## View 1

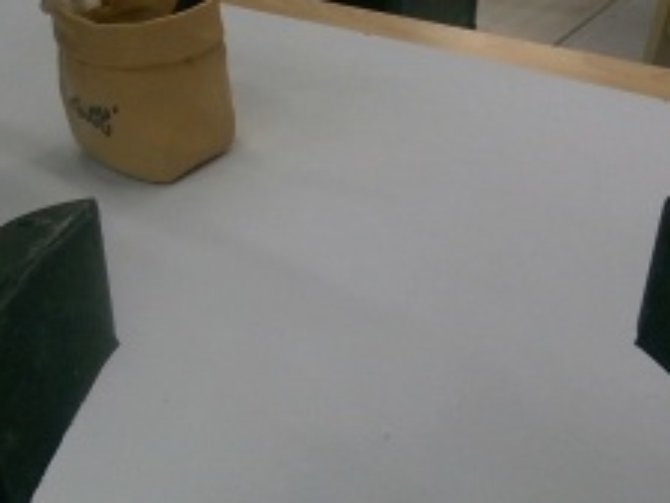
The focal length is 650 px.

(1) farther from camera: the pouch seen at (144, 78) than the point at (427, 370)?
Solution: yes
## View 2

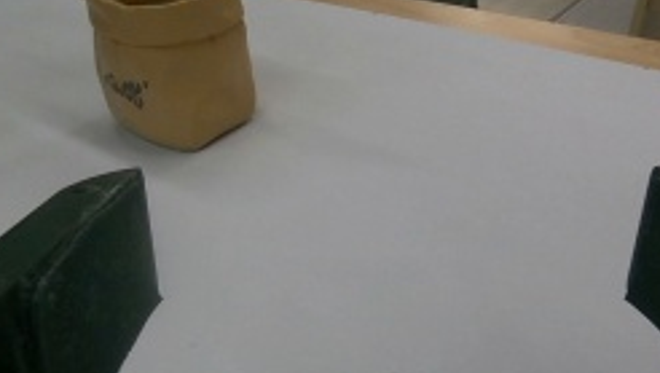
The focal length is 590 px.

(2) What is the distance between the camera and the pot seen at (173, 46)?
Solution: 27.7 cm
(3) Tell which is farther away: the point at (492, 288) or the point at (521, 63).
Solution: the point at (521, 63)
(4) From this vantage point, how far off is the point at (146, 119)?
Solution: 30.3 cm
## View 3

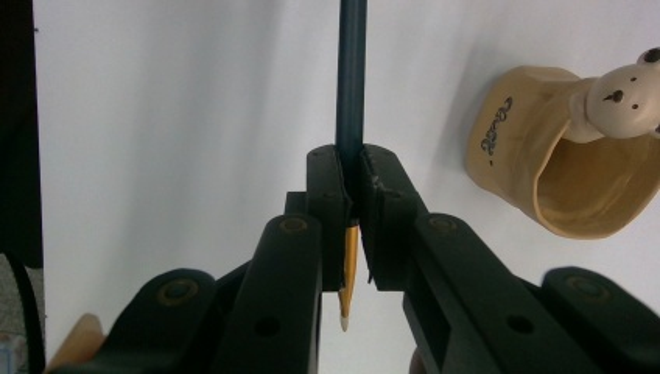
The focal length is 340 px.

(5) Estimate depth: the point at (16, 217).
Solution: 25.8 cm
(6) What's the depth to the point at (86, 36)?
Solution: 19.6 cm
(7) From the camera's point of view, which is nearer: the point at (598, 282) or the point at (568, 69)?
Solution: the point at (598, 282)
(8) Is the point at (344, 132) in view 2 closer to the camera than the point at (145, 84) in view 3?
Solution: no
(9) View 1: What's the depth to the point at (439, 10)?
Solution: 204.9 cm
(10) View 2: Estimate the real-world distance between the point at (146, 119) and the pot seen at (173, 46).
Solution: 4.5 cm
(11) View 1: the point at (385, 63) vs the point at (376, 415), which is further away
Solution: the point at (385, 63)
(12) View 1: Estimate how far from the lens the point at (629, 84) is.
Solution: 42.2 cm
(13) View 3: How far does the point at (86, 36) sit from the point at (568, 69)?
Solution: 29.9 cm
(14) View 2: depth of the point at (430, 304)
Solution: 21.0 cm
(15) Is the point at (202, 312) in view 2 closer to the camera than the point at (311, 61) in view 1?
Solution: yes
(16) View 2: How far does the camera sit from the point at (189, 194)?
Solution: 28.0 cm
